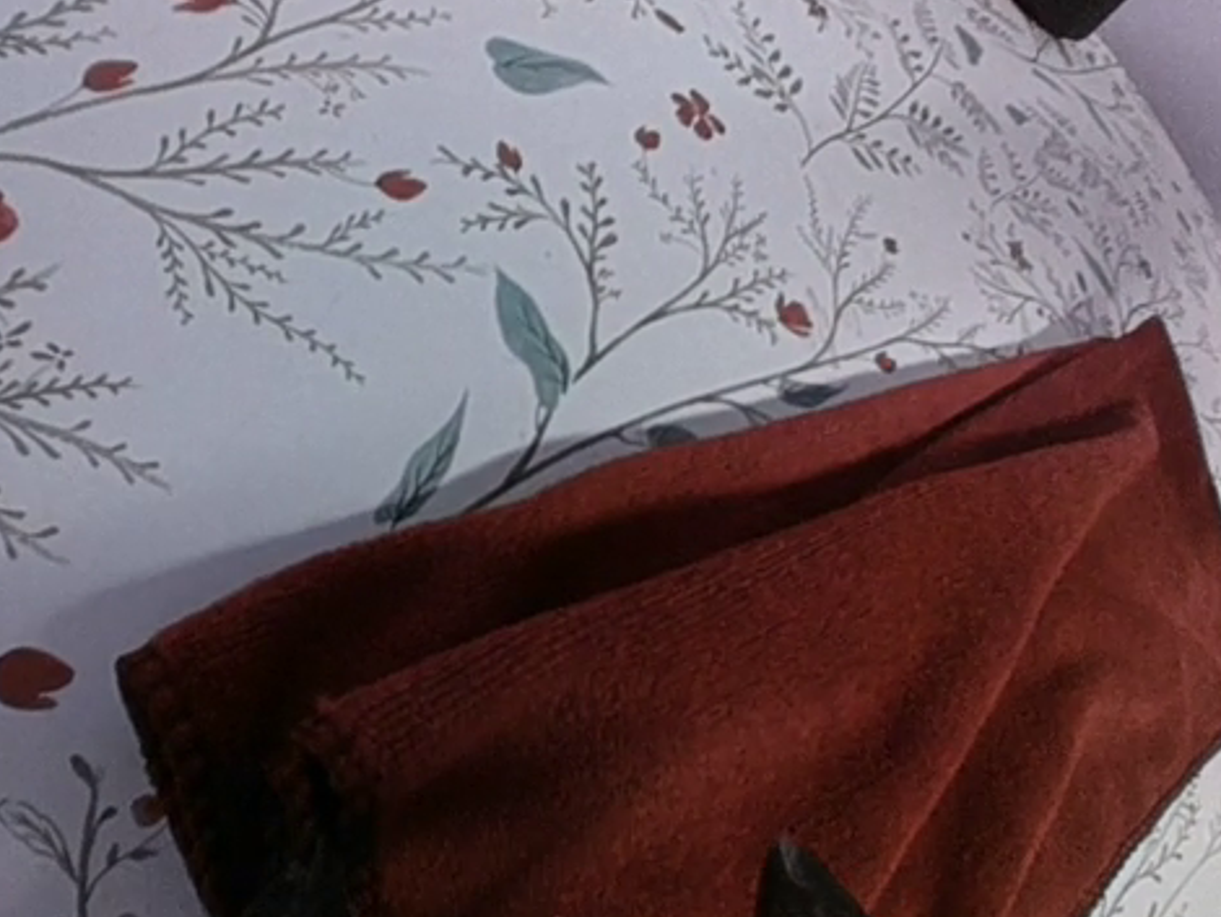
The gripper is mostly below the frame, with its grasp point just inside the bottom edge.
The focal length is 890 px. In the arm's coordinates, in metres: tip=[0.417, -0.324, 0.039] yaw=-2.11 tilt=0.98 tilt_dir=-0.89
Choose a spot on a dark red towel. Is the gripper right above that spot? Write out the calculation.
Dark red towel: pixel (926, 627)
Spot straight below the gripper: (482, 879)
Gap right in the picture ≈ 0.091 m
Gap up in the picture ≈ 0.043 m
Picture right, in the arm's axes = (cos(yaw), sin(yaw)) = (cos(-2.11), sin(-2.11)) = (-0.513, -0.858)
Picture up, in the arm's axes = (-sin(yaw), cos(yaw)) = (0.858, -0.513)
Move = gap right × picture right + gap up × picture up = 0.091 × (-0.513, -0.858) + 0.043 × (0.858, -0.513) = (-0.010, -0.100) m
New position = tip + move = (0.417, -0.324) + (-0.010, -0.100) = (0.407, -0.424) m
Length of the move = √((-0.010)² + (-0.100)²) = 0.100 m
Lined up (within 0.02 m)? 0.100 ≥ 0.02, so no
